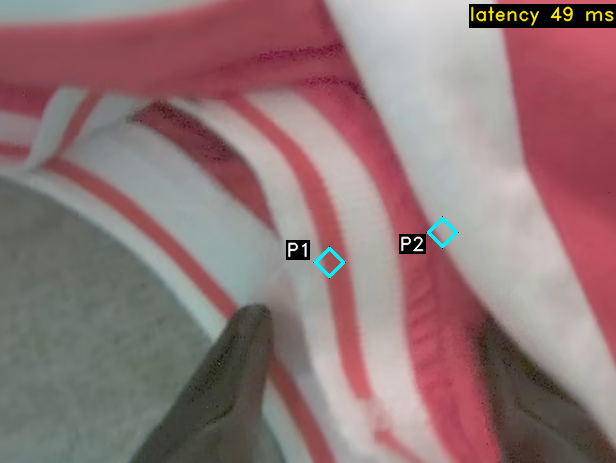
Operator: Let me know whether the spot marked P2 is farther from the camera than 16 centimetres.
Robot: No.
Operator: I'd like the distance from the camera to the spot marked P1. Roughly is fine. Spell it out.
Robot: Eight centimetres.
